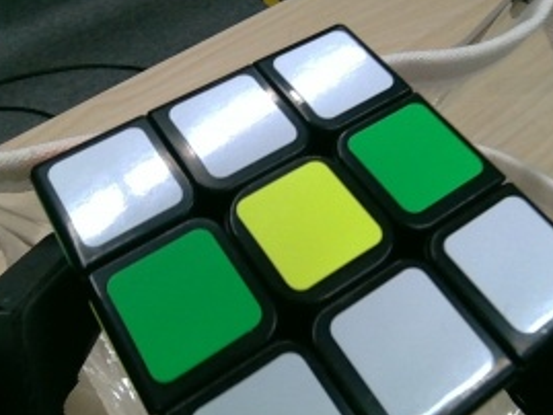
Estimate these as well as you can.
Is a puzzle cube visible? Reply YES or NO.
YES
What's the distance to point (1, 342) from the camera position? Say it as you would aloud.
six centimetres
